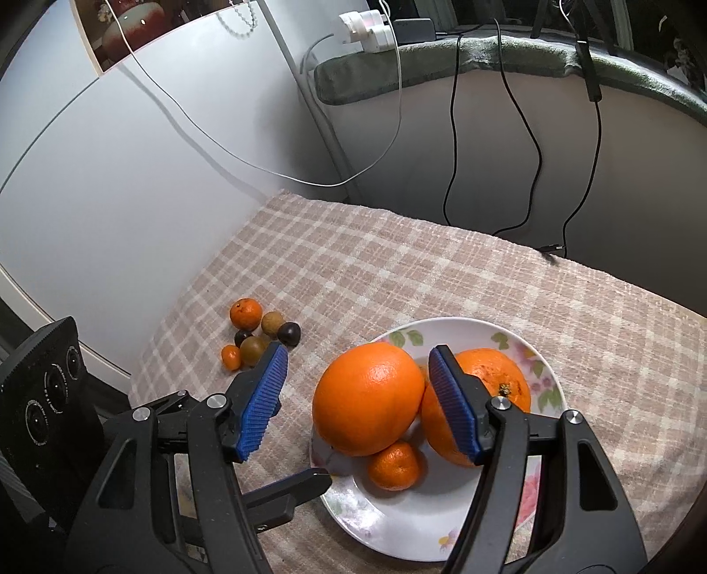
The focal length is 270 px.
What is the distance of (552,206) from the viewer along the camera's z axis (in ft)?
1.00

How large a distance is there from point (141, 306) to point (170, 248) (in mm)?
112

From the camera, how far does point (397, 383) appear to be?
140 millimetres

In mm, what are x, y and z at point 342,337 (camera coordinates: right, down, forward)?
(-12, 55, 253)

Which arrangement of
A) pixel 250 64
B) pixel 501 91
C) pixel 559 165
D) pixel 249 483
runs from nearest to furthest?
pixel 249 483 < pixel 501 91 < pixel 559 165 < pixel 250 64

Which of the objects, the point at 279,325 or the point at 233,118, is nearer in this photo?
the point at 279,325

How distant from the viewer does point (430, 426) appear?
0.13m

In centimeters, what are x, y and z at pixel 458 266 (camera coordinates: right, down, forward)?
(10.3, -1.3, 25.9)

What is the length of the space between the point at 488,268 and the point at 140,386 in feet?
1.62

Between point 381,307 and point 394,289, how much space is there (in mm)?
23

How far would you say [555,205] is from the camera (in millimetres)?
298

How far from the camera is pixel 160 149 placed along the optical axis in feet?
0.98

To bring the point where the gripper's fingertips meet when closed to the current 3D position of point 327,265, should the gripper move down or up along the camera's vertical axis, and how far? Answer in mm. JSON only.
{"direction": "up", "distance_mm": 52}

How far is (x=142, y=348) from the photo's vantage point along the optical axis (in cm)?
36.5

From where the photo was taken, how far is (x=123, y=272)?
0.31m

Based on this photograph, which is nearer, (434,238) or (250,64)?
(434,238)

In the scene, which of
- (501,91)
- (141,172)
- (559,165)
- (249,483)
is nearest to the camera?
(249,483)

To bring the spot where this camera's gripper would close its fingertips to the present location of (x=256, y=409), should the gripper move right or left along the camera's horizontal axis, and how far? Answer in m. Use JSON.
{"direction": "left", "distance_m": 0.033}

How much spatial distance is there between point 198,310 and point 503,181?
48.4cm

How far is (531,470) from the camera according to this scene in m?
0.11

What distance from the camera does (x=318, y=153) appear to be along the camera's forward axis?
52.9 centimetres

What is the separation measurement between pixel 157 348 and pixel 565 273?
539 millimetres

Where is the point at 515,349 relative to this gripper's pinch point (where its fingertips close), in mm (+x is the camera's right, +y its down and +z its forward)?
(111, 12, 33)

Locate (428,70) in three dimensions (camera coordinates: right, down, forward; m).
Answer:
(0.095, -0.271, 0.268)

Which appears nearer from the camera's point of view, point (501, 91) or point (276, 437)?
point (276, 437)

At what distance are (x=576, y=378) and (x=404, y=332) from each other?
0.497 feet

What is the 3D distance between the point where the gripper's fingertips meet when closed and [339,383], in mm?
28
